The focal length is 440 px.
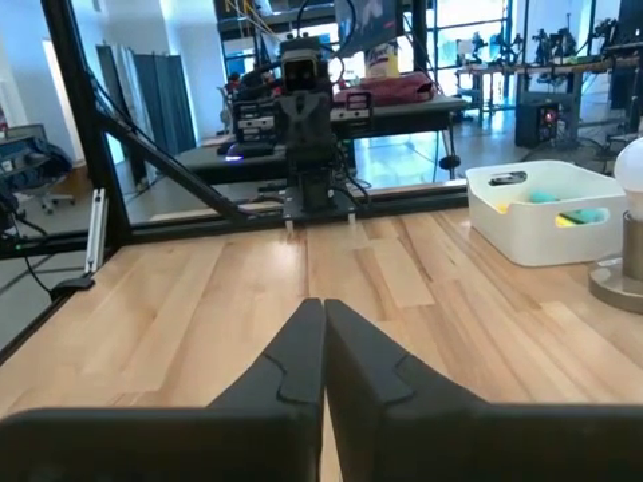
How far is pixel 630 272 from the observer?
0.448 metres

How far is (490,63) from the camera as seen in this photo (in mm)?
4493

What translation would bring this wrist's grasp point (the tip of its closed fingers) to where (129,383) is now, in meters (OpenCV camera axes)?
(-0.179, 0.113, 0.277)

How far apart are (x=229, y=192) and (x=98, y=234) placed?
446mm

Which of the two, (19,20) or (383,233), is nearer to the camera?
(383,233)

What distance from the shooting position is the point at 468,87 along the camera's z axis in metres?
4.659

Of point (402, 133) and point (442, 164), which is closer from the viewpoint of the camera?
point (402, 133)

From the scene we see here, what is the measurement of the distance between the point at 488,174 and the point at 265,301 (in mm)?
399

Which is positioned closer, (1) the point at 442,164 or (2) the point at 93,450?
(2) the point at 93,450

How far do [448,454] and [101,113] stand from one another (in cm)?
75.5

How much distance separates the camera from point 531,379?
354mm

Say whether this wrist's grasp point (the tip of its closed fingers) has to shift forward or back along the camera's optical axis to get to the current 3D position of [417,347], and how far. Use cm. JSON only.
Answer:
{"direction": "forward", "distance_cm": 29.4}

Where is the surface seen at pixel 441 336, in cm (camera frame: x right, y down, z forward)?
(11.1, 8.9, 41.6)

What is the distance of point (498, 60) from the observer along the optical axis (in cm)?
452.1

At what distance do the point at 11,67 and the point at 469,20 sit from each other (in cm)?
474.2

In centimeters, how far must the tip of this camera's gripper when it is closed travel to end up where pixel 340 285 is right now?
42.2

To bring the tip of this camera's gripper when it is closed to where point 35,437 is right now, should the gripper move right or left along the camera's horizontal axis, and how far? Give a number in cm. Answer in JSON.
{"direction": "left", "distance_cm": 2.3}

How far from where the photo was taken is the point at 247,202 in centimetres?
88.9

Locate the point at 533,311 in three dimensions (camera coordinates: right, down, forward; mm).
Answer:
(207, 69, 444)

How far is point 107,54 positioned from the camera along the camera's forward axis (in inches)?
168.78

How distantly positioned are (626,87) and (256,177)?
4370 millimetres

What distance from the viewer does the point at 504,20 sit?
14.555 feet

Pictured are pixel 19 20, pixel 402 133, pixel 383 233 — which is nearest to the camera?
pixel 383 233

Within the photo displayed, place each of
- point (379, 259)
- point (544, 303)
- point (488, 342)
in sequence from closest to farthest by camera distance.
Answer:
point (488, 342), point (544, 303), point (379, 259)

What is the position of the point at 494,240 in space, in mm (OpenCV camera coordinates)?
(222, -1, 583)

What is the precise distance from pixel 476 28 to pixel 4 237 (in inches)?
187.42

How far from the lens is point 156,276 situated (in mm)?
609
